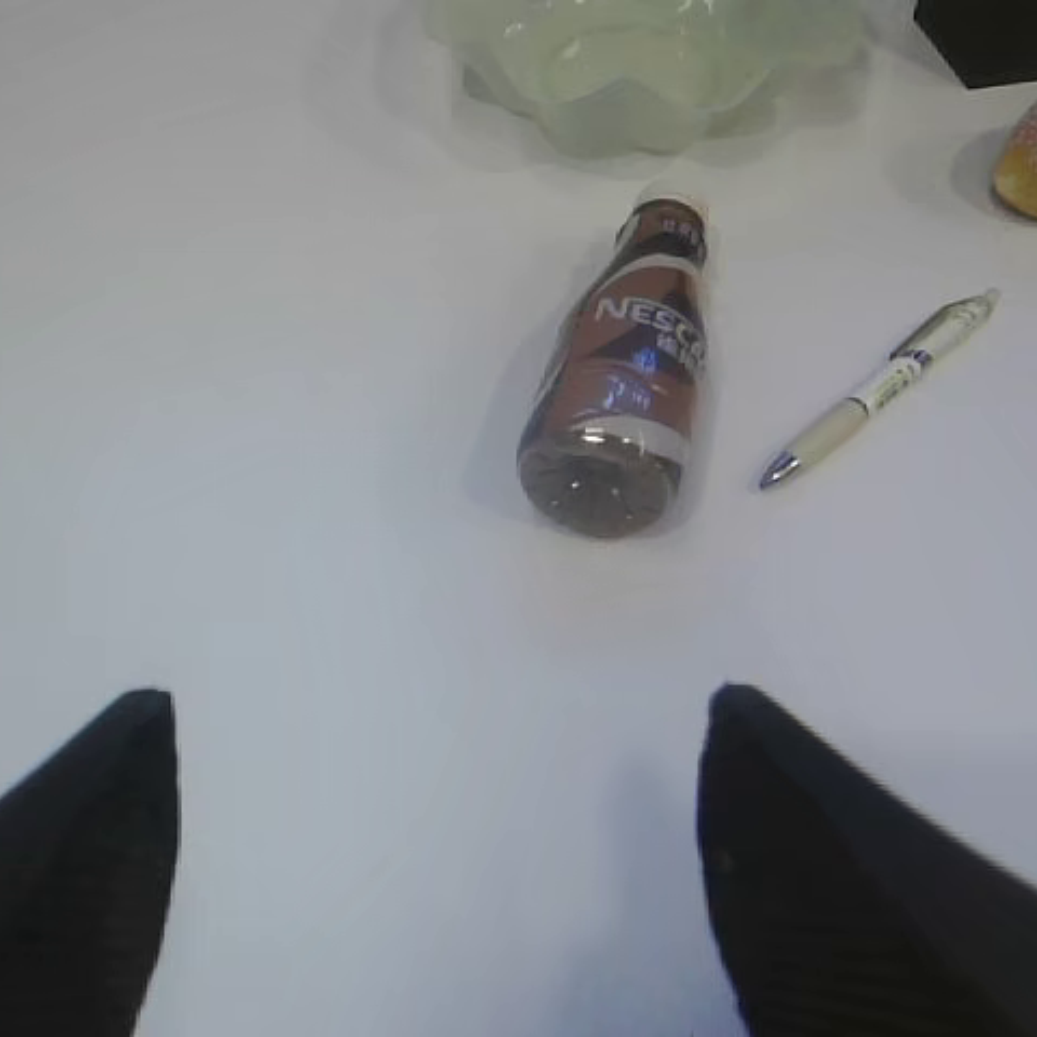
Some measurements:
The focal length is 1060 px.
Query: What is the depth value of the coffee?
Result: 370 millimeters.
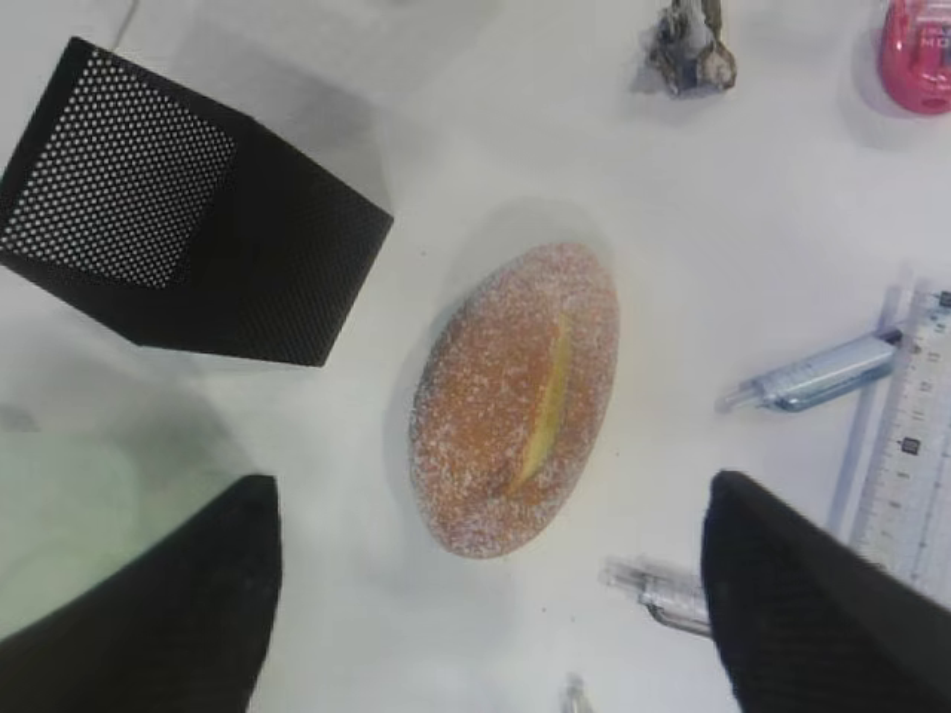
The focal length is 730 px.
Query: What is the depth value of the bread?
Result: 224 millimeters.
